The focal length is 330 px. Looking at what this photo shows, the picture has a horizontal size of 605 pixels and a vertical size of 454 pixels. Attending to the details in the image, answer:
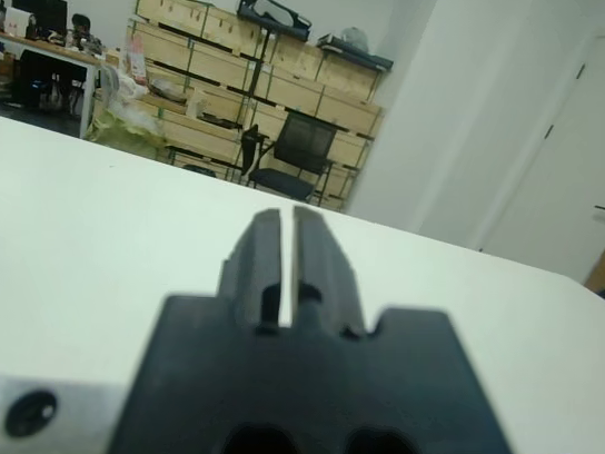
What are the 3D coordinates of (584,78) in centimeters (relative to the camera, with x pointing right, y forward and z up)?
(202.7, 246.8, 106.8)

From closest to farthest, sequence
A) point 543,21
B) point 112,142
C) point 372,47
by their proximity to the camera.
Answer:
point 112,142
point 543,21
point 372,47

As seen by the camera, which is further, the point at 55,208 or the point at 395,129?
the point at 395,129

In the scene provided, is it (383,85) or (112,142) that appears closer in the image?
(112,142)

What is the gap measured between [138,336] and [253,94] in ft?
9.50

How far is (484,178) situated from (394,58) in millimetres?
1234

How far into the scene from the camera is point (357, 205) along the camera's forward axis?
113.18 inches

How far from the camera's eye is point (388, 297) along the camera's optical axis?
1.303ft

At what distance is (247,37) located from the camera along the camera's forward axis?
273.3cm

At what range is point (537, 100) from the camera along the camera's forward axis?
263.8 centimetres

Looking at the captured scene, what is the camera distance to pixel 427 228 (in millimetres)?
2931

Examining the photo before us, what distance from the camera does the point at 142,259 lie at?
0.982ft

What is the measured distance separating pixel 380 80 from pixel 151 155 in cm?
197.6

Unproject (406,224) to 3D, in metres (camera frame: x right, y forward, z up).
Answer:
(0.904, 2.923, 0.022)

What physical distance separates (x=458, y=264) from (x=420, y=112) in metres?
2.32

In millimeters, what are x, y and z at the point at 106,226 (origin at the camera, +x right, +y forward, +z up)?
(-204, 331, 1)

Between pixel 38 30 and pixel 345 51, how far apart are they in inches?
103.67

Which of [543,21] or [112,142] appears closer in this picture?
[112,142]

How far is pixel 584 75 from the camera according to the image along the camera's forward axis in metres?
2.48

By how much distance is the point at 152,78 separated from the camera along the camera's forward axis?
2652 millimetres

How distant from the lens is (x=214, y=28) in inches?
106.26

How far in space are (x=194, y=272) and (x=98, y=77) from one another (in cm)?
280.5

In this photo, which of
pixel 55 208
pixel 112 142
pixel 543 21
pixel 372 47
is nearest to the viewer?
pixel 55 208
